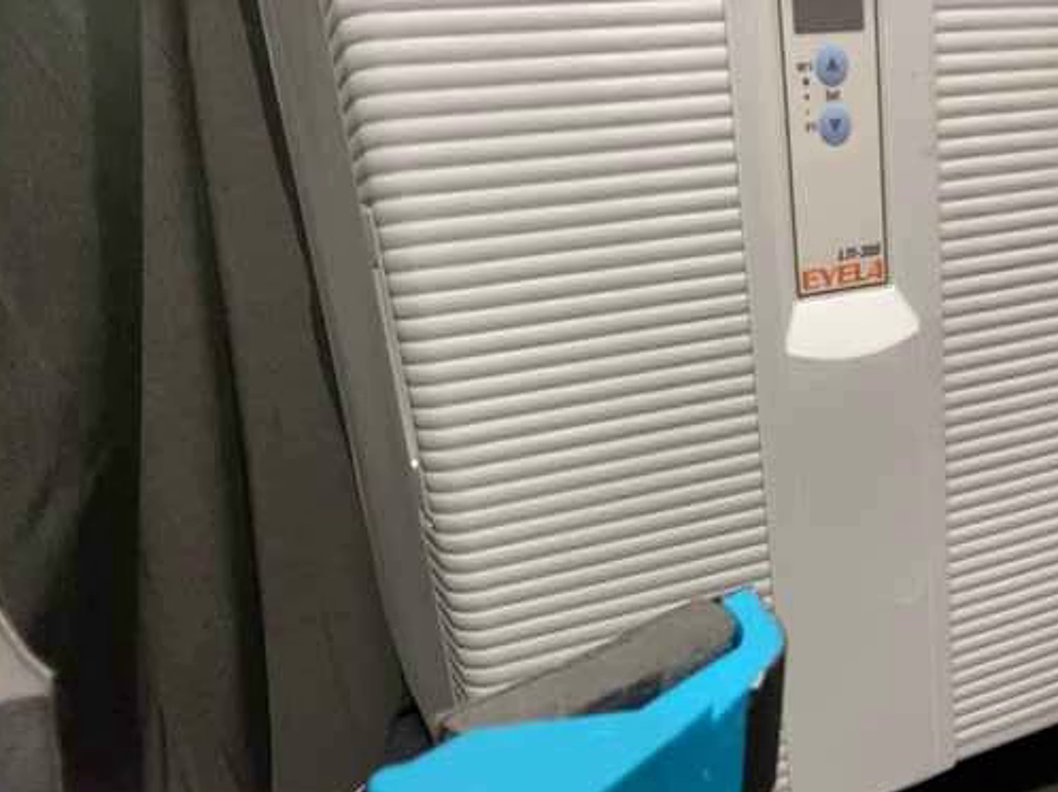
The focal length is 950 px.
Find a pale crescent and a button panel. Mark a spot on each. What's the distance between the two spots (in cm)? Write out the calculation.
Pale crescent: at (852, 325), depth ≈ 32.8 cm
Button panel: at (835, 128), depth ≈ 31.2 cm
Offset across the image ≈ 6.2 cm
Depth offset = 32.8 - 31.2 = 1.6 cm
Total distance = √(offset across the image² + depth offset²) = √(6.2² + 1.6²) = 6.4 cm
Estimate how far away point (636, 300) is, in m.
0.301
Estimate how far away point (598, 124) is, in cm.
28.5
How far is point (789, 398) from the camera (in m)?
0.325
